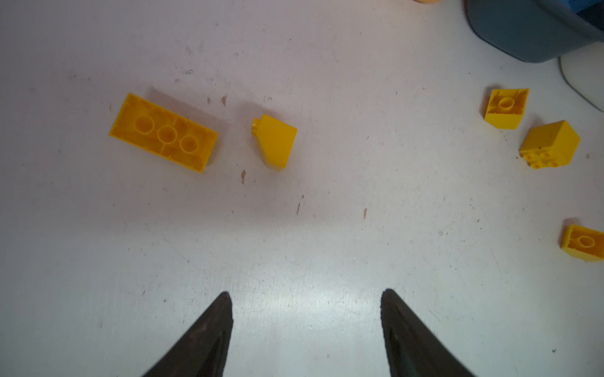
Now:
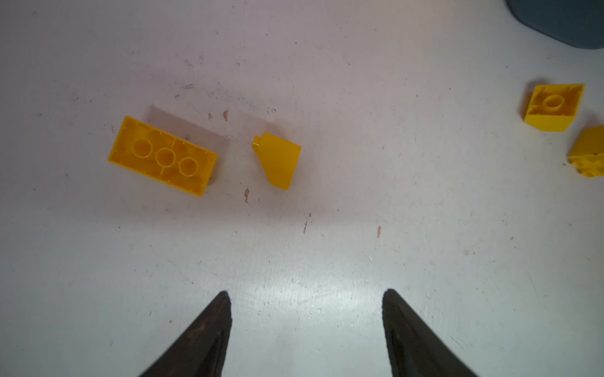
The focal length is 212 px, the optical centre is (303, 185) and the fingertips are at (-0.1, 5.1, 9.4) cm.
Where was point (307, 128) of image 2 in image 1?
[300, 116]
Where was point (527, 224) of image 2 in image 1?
[489, 208]
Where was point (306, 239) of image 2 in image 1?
[299, 219]
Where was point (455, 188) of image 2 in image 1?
[429, 175]
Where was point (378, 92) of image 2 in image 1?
[363, 88]
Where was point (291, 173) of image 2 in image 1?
[287, 153]
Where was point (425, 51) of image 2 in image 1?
[403, 55]
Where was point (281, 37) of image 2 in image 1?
[277, 33]
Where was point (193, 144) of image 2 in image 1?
[194, 123]
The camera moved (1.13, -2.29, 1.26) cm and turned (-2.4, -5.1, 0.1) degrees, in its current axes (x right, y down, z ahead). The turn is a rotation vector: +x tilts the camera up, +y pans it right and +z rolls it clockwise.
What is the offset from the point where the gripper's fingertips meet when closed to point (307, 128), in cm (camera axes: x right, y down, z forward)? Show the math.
Same point in image 1: (300, 116)
Lens distortion: small
Corrected for the turn = (300, 116) rotated by (2.4, 5.1, -0.1) degrees = (319, 106)
Disparity in y = 106 - 128 = -22 px
Pixels from centre = 106 - 185 = -79 px
Depth = (focal length · move down - pixels from centre · move ahead) / disparity = (212 · (-2.29) - (-79) · 1.26) / (-22) = (-485.48 - (-99.54)) / (-22) = -385.94 / (-22) = 17.5 cm
Right of the camera ≈ 0.3 cm
Down from the camera ≈ -4.4 cm
Offset = (right, down, depth) - fingertips = (0.3, -4.4, 17.5) - (-0.1, 5.1, 9.4) = (0.4, -9.5, 8.1) cm
Would closing now pinch that exact spot? no
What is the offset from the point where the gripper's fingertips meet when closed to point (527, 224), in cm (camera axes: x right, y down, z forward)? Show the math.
Same point in image 1: (489, 208)
Lens distortion: small
Corrected for the turn = (489, 208) rotated by (2.4, 5.1, -0.1) degrees = (525, 200)
Disparity in y = 200 - 224 = -24 px
Pixels from centre = 200 - 185 = 15 px
Depth = (focal length · move down - pixels from centre · move ahead) / disparity = (212 · (-2.29) - 15 · 1.26) / (-24) = (-485.48 - 18.9) / (-24) = -504.38 / (-24) = 21.0 cm
Right of the camera ≈ 22.2 cm
Down from the camera ≈ 3.6 cm
Offset = (right, down, depth) - fingertips = (22.2, 3.6, 21.0) - (-0.1, 5.1, 9.4) = (22.3, -1.5, 11.6) cm
Would closing now pinch that exact spot? no
